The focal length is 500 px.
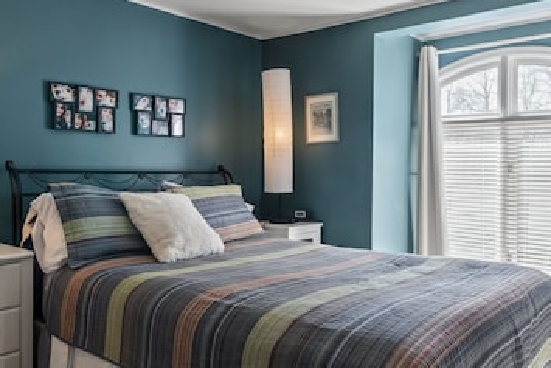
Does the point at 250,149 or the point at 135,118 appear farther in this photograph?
the point at 250,149

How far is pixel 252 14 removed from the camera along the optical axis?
159 inches

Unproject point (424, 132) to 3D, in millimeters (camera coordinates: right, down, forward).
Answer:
(1277, -440, 4208)

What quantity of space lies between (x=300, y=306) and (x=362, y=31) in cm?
294

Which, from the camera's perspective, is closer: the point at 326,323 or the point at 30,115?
the point at 326,323

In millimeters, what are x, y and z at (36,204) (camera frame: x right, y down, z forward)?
(-1323, 110, 2790)

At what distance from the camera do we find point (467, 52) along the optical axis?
162 inches

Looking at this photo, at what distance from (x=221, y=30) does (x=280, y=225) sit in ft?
5.88

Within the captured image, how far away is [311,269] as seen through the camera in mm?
2451

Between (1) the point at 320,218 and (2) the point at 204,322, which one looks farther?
(1) the point at 320,218

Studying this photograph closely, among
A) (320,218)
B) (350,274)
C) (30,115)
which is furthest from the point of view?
(320,218)

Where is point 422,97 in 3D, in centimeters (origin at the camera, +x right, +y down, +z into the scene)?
(127, -75, 421)

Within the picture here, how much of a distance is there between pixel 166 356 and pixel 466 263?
5.17 feet

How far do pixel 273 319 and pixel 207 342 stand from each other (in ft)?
0.91

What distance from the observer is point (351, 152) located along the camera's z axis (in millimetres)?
4172

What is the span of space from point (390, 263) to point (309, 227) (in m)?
1.55

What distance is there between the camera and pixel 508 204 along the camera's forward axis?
12.8 feet

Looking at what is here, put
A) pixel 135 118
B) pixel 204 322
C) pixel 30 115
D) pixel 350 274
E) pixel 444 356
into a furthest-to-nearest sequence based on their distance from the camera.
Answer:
pixel 135 118 > pixel 30 115 > pixel 350 274 > pixel 204 322 > pixel 444 356

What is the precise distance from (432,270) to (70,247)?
1.82 meters

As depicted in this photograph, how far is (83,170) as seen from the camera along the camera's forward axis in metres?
3.40

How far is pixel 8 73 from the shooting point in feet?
9.97

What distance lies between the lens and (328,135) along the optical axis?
14.1 ft

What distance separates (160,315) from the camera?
77.6 inches
